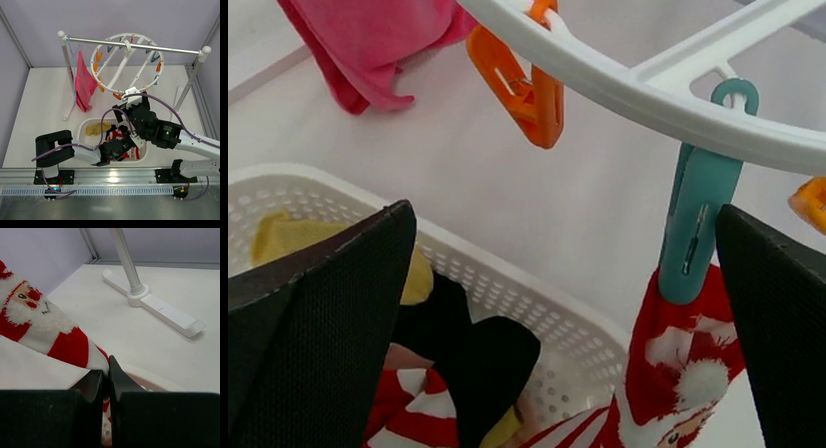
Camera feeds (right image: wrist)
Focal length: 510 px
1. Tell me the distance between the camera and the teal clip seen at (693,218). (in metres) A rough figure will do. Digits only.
0.14
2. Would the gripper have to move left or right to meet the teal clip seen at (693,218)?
right
